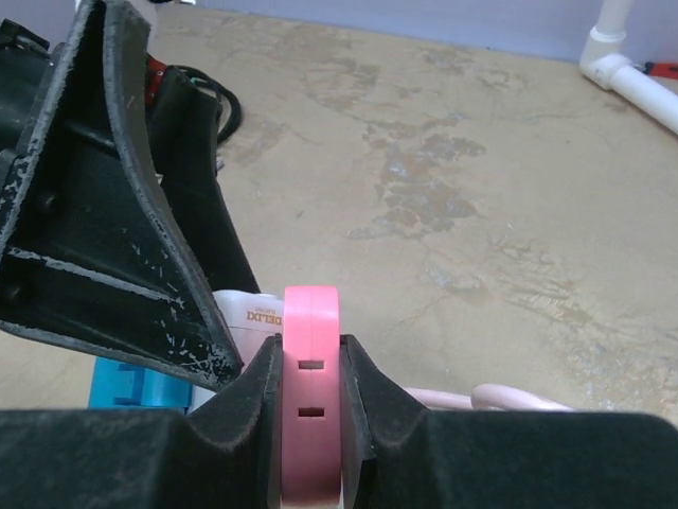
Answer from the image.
Depth of point (x=48, y=133) from the viewer?
=> 12.1 centimeters
Say which is more distant from the camera: point (x=57, y=264) or point (x=186, y=218).
=> point (x=186, y=218)
Next: point (x=674, y=277) or point (x=157, y=299), which is closer to the camera?
=> point (x=157, y=299)
Find out if point (x=357, y=350) is farther than 7 centimeters from the camera
True or false?
=> true
Report the point-to-point distance between point (x=157, y=299) and point (x=48, y=133).
=> 5.6 centimeters
Find the depth of point (x=313, y=381).
=> 12.4 centimeters
Kindly provide the distance between point (x=674, y=277) and point (x=357, y=350).
=> 33.6 centimeters
